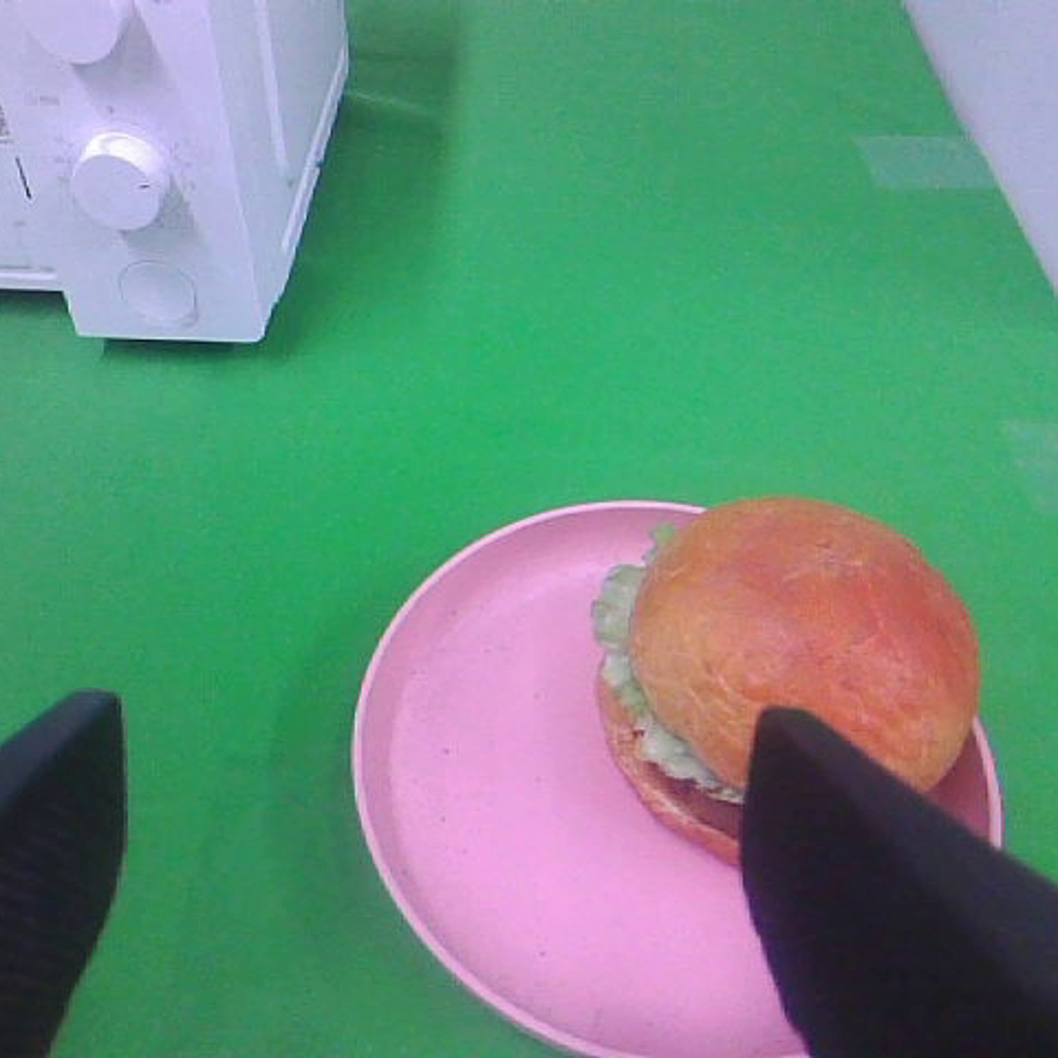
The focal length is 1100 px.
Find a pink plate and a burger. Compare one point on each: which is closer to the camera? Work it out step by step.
Pink plate: pixel (490, 796), depth ≈ 38.2 cm
Burger: pixel (792, 640), depth ≈ 30.3 cm
Compare the depths: 30.3 < 38.2
Closer: burger
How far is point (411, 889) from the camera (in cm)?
34.9
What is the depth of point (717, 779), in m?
0.330
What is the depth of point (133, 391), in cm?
53.5
